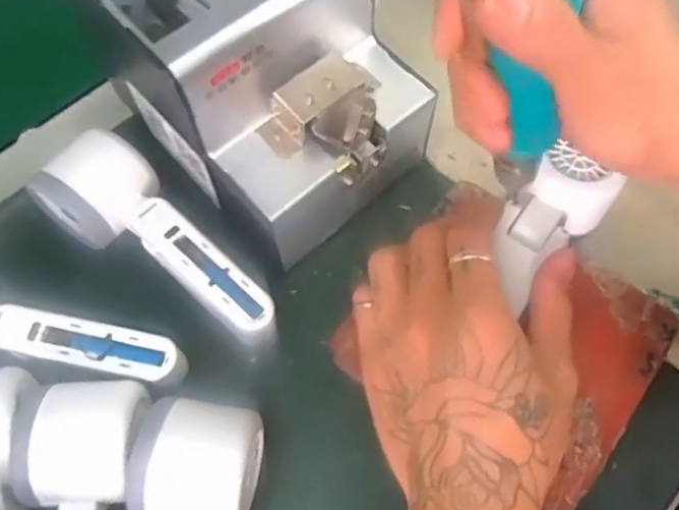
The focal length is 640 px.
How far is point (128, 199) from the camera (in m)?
0.345
